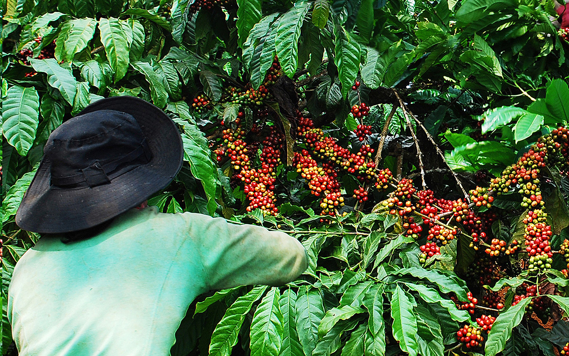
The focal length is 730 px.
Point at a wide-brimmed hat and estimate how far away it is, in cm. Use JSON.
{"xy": [101, 166], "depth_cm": 139.1}
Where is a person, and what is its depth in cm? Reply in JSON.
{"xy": [121, 242], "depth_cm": 138.4}
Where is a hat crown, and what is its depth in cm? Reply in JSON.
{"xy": [95, 149], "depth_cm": 138.1}
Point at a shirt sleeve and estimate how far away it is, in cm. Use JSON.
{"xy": [247, 254], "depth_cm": 148.2}
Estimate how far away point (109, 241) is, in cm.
138.5
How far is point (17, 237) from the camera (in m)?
1.889
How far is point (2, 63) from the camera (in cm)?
190.6
